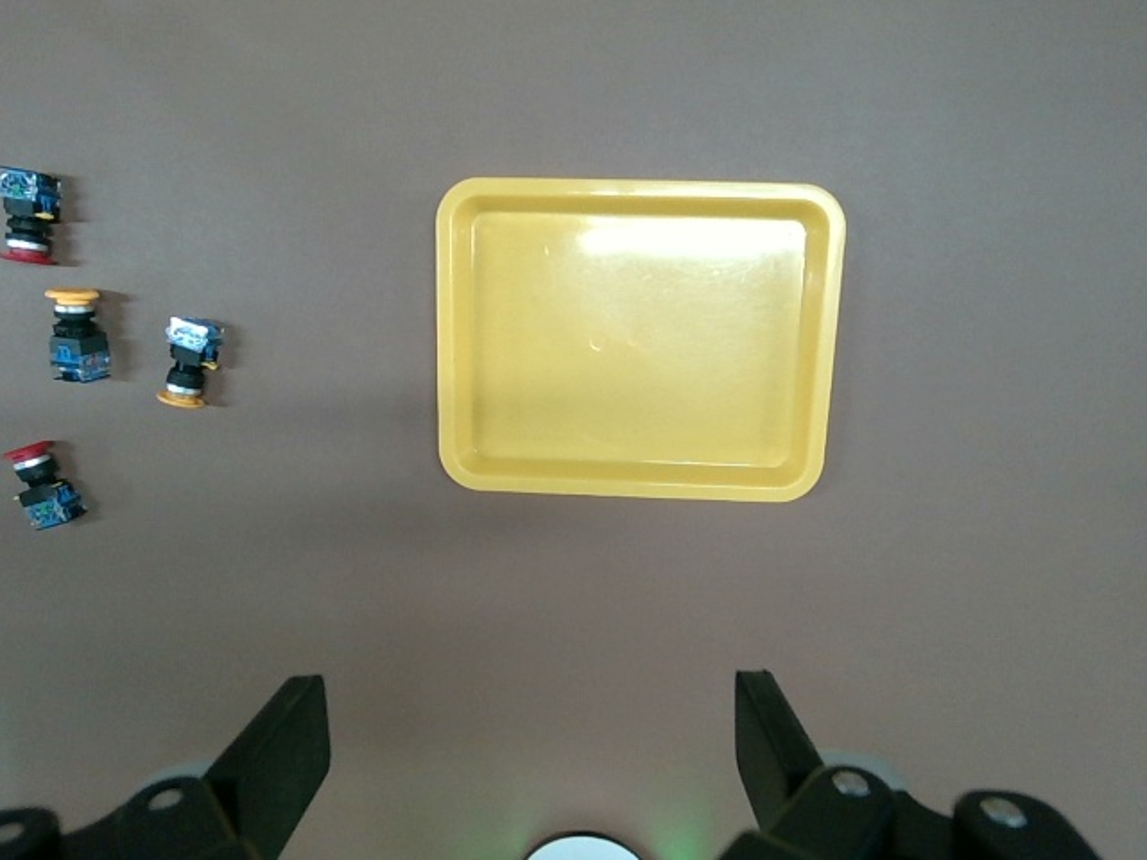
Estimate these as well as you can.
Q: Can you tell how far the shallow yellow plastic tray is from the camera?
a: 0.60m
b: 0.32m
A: a
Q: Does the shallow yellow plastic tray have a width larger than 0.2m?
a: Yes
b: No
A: a
